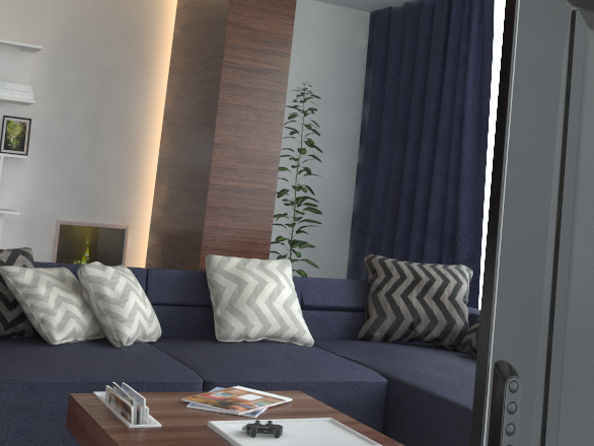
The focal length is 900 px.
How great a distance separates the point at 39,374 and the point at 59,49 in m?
3.42

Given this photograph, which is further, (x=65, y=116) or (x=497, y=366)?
(x=65, y=116)

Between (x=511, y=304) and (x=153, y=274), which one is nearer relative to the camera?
(x=511, y=304)

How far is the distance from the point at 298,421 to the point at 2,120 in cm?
399

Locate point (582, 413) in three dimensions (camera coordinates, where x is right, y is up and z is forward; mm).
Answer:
(295, -194, 948)

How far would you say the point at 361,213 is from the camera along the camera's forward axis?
22.9 ft

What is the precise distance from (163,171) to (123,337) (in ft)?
8.35

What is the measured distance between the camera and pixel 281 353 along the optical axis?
4.07m

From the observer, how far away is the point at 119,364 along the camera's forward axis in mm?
3539

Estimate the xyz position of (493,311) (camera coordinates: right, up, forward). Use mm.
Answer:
(201, -90, 928)

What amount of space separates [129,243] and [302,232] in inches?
48.9

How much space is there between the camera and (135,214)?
21.2 feet

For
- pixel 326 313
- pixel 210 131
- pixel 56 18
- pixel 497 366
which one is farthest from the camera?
pixel 56 18

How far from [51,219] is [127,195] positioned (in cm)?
54

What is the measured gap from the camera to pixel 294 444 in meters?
2.54

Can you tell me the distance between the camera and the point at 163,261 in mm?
6052

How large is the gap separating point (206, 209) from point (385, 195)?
1752 millimetres

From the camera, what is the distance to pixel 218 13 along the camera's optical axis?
5574mm

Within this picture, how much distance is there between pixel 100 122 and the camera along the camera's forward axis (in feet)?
20.7

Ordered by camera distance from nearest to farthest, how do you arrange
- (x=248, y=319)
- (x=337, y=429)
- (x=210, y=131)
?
(x=337, y=429) → (x=248, y=319) → (x=210, y=131)

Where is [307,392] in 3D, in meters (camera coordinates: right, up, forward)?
(0.04, -0.67, 3.70)

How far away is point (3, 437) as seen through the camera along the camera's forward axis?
3.18 meters

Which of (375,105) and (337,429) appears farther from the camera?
(375,105)
